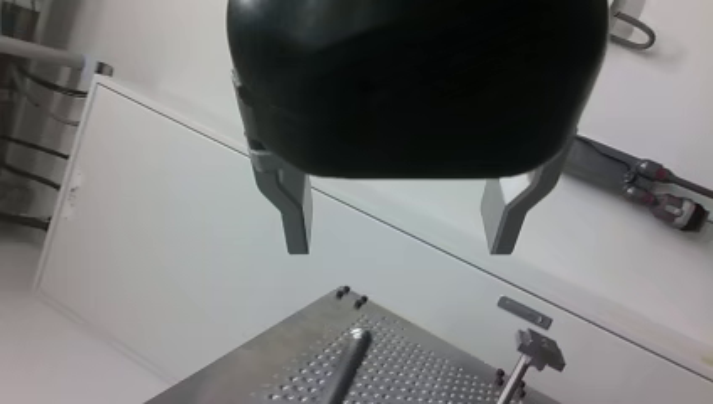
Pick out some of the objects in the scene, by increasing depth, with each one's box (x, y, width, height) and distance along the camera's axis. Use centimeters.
- dark metal rod: [321, 328, 51, 76]; 24.8 cm
- silver metal clamp: [498, 330, 67, 74]; 48.8 cm
- dark metal rod: [671, 175, 42, 24]; 115.0 cm
- white cabinet: [39, 81, 674, 323]; 140.0 cm
- dark metal rod: [0, 212, 50, 19]; 177.8 cm

